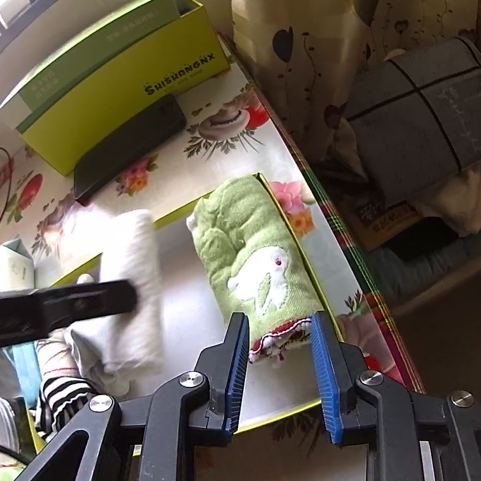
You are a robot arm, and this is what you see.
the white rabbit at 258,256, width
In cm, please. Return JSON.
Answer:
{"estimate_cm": 3.3}
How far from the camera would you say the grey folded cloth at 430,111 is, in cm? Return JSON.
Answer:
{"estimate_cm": 41.5}
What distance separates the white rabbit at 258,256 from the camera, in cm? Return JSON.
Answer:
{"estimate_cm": 16.8}
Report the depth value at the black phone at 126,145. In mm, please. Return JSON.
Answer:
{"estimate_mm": 306}
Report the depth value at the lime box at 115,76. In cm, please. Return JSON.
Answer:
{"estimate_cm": 27.4}
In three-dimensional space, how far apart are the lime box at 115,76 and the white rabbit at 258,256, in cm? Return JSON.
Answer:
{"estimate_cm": 28.7}
